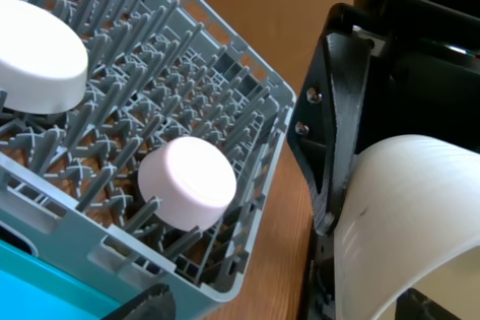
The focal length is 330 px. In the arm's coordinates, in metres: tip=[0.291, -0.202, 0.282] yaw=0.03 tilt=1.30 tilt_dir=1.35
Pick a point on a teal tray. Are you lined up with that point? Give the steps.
Teal tray: at (28, 306)
Where the gripper would land if it went straight down: (283, 300)
Error right in the image ≈ -0.037 m
Error up in the image ≈ 0.073 m
Image right, in the arm's axes = (cos(yaw), sin(yaw)) = (cos(0.03), sin(0.03)) = (1.000, 0.030)
Image up, in the arm's axes = (-sin(yaw), cos(yaw)) = (-0.030, 1.000)
Move = error right * image right + error up * image up = -0.037 * (1.000, 0.030) + 0.073 * (-0.030, 1.000) = (-0.039, 0.072) m
Goal = tip + move = (0.291, -0.202) + (-0.039, 0.072) = (0.252, -0.130) m
Length of the move = sqrt((-0.039)^2 + 0.072^2) = 0.082 m
Lined up (within 0.02 m)? 0.082 >= 0.02, so no
